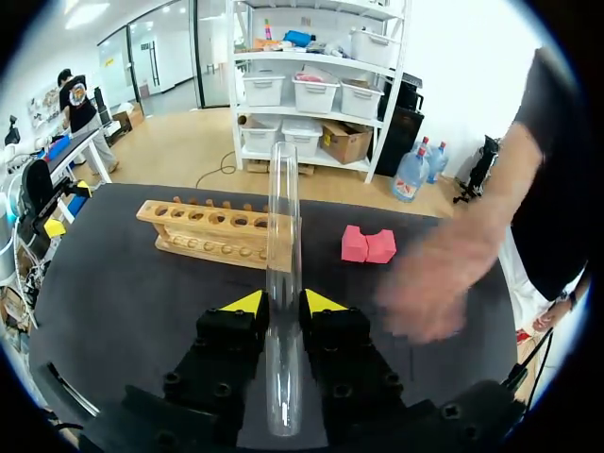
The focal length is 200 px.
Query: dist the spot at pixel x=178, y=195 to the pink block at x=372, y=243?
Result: 15.2 in
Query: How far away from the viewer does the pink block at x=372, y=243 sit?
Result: 11.9 in
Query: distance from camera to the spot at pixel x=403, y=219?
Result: 14.6 in
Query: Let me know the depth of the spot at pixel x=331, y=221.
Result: 14.0 in
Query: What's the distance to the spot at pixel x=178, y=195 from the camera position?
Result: 14.8 in
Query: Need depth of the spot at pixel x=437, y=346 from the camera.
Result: 7.8 in
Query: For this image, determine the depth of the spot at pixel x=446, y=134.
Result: 59.4 in
